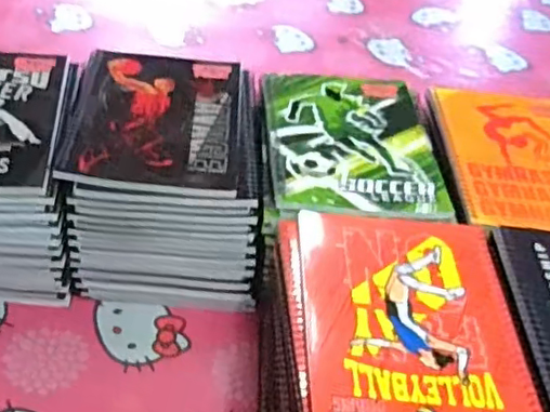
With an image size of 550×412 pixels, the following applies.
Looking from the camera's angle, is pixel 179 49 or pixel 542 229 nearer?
pixel 542 229

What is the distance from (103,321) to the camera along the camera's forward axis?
0.552 m

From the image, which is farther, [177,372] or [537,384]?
[177,372]

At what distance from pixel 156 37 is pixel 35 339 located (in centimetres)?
52.1

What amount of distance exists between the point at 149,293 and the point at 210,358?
0.081 m

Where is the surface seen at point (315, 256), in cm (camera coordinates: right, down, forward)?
(3.0, 3.8, 49.0)

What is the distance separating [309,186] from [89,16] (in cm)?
55.5

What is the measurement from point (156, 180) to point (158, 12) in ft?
1.708

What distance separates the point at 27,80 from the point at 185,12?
0.431 m

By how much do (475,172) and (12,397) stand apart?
436 mm

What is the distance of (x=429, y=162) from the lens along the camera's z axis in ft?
1.974

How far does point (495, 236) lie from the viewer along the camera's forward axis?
540mm

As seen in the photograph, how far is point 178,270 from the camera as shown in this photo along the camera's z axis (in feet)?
1.819

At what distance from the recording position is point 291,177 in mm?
551

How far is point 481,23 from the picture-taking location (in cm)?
108.6

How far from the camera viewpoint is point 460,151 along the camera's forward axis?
61.6 centimetres

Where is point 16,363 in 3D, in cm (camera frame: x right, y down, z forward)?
(-21.1, 12.9, 50.9)

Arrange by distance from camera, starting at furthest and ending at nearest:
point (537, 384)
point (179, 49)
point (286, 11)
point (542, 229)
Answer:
point (286, 11) > point (179, 49) > point (542, 229) > point (537, 384)

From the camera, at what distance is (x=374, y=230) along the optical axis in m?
0.520

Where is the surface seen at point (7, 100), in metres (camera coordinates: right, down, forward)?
(-0.242, -0.096, 0.573)

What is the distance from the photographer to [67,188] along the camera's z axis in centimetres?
51.0

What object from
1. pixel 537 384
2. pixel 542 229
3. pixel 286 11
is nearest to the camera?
pixel 537 384
